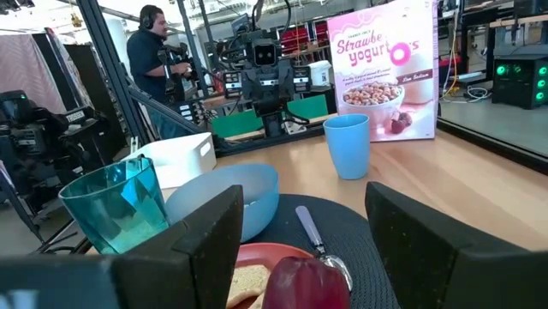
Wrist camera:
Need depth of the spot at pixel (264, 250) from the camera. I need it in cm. 33.0 cm
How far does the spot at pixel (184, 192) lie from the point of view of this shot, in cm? 46.1 cm
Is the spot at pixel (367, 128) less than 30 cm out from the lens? nope
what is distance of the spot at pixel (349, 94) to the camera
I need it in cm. 62.0 cm
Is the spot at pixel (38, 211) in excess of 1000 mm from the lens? yep
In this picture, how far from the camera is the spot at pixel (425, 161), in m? 0.499 m
